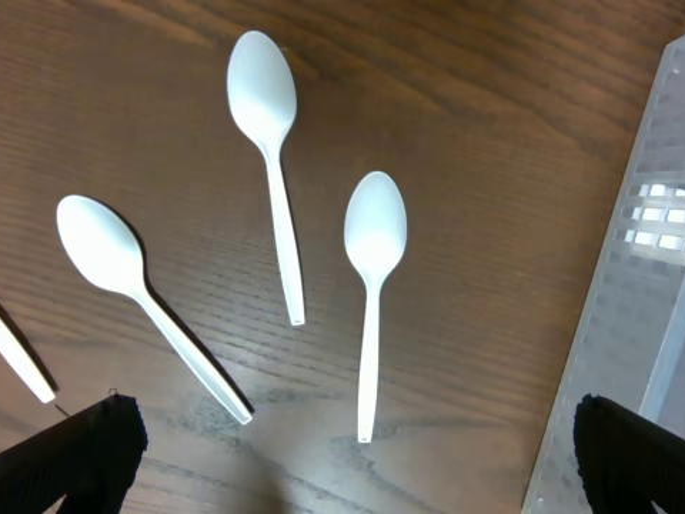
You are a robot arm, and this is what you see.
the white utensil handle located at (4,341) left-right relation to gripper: Left
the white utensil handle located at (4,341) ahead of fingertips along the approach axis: 14.8cm
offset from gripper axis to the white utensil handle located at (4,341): Left by 20.3cm, down by 9.0cm
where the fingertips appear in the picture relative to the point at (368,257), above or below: Below
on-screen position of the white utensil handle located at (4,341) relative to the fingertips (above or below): Above
